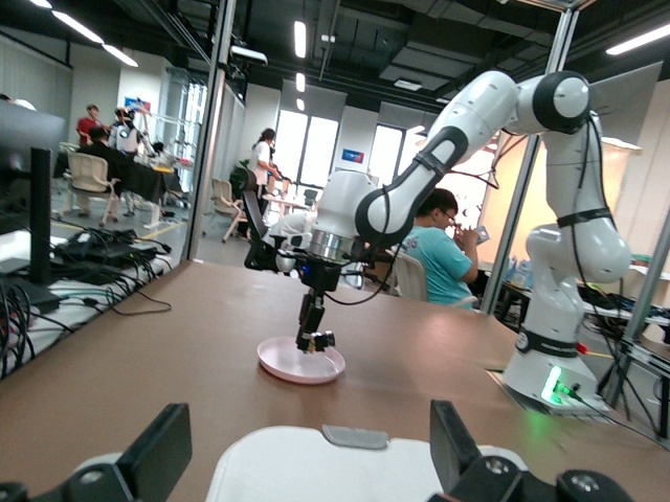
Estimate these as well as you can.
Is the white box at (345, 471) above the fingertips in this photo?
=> no
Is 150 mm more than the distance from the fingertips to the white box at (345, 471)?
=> no
